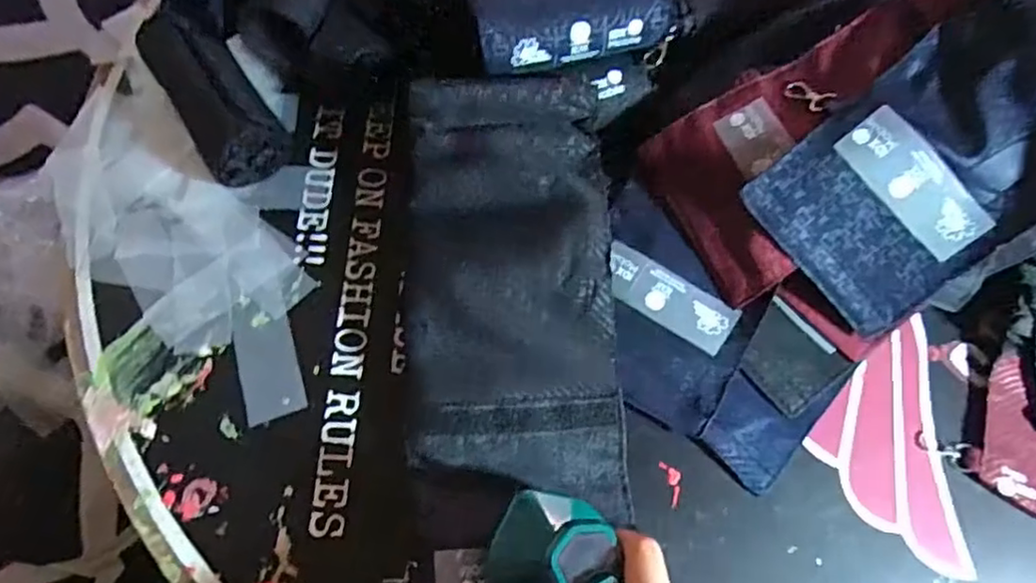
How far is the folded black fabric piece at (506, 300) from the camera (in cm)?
44.8
